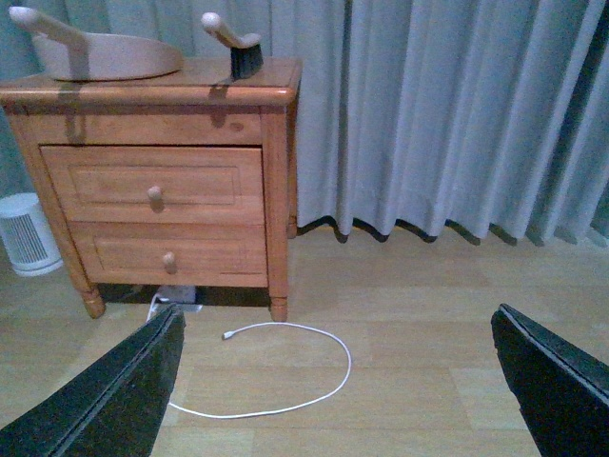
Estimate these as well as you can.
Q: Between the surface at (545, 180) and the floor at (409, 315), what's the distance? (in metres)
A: about 0.571 metres
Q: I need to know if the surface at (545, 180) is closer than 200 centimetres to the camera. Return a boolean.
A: true
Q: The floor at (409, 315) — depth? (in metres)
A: about 0.887 metres
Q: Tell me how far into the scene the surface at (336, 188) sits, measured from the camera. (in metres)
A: about 1.123 metres
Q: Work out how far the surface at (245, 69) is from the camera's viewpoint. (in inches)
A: about 26.4 inches
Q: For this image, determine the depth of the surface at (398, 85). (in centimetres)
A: about 91.1 centimetres
